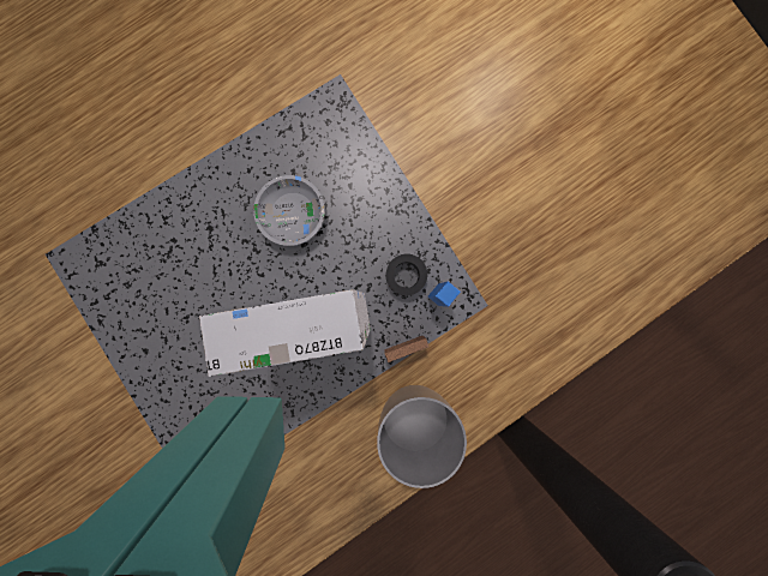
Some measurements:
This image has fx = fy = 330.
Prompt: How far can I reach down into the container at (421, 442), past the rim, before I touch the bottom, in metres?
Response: 0.07m

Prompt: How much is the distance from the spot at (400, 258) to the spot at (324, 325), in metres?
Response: 0.18m

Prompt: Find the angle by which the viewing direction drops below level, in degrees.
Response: 88 deg

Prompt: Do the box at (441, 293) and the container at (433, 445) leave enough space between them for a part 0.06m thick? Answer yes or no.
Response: yes

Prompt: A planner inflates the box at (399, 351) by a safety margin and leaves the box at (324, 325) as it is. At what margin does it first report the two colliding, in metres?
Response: 0.03m

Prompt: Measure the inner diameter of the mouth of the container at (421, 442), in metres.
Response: 0.09m

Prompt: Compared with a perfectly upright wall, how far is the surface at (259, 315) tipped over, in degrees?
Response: 90 deg

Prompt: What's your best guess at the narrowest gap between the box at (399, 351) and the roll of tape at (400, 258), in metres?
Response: 0.05m

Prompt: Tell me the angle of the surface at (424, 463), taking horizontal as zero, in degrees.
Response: 85 deg

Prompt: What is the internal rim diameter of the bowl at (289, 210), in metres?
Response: 0.08m

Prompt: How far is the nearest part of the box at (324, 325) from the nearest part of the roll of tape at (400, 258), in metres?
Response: 0.03m

